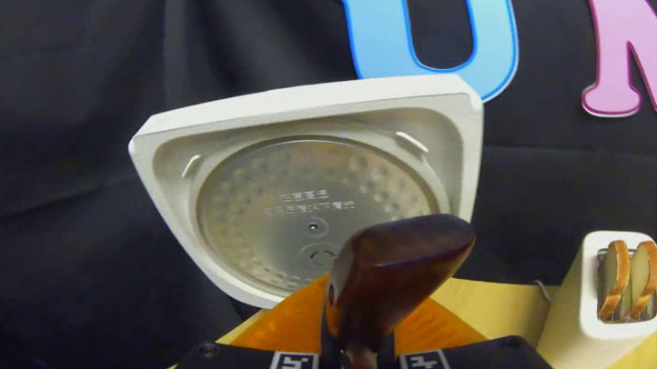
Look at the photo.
Is the point at (x=542, y=212) less than 60 cm away from where the picture was taken? True or false?
True.
Depth reading at the point at (x=494, y=45)?
33.3 cm.
closer to camera: the point at (x=328, y=118) or the point at (x=484, y=277)?
The point at (x=328, y=118).
